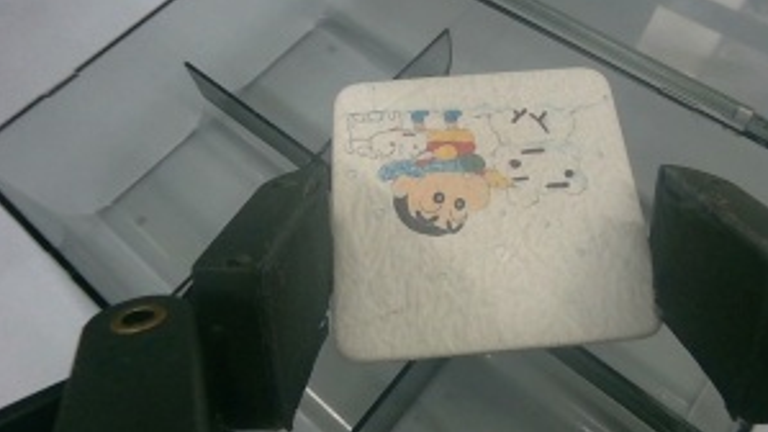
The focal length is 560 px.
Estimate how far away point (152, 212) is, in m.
0.180
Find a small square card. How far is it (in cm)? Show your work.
Position in the image: (486, 222)
Edge pixels: (475, 75), (496, 349)
Apparent size = √((496 - 475)² + (349 - 75)²) = 275 px
Physical size ≈ 5.0 cm
Distance = focal length · physical size / apparent size = 560 · 5.0 / 275 = 10.2 cm
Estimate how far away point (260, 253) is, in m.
0.070
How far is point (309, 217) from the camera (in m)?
0.085
